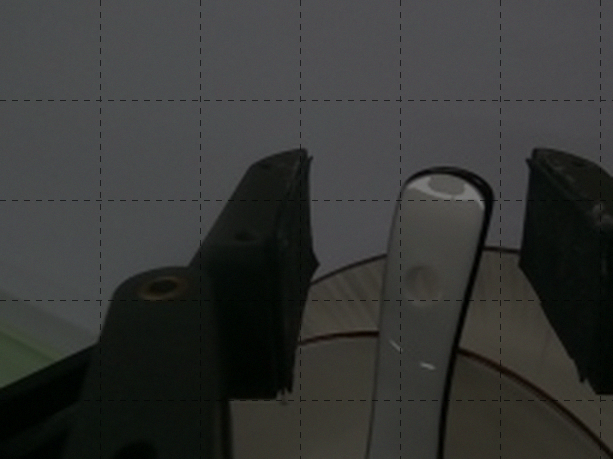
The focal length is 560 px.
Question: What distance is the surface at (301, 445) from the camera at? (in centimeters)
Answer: 12.6 centimetres

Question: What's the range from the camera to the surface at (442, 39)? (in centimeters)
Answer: 22.3 centimetres

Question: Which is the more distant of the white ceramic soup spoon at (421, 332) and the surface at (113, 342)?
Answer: The white ceramic soup spoon at (421, 332)

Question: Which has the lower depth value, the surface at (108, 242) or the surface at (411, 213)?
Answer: The surface at (411, 213)

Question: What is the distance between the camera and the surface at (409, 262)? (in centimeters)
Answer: 9.7 centimetres

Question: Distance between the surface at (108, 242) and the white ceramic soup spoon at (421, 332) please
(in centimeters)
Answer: 20.4 centimetres

